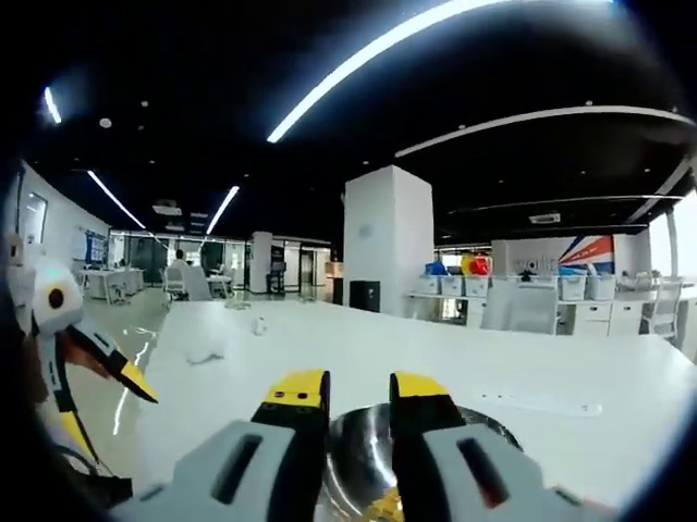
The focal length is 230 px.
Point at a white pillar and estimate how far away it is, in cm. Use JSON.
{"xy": [388, 203], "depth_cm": 309.5}
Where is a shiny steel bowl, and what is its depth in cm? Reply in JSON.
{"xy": [352, 432], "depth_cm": 20.5}
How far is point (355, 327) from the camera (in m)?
1.008
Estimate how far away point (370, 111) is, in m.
2.170
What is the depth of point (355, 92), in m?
1.872
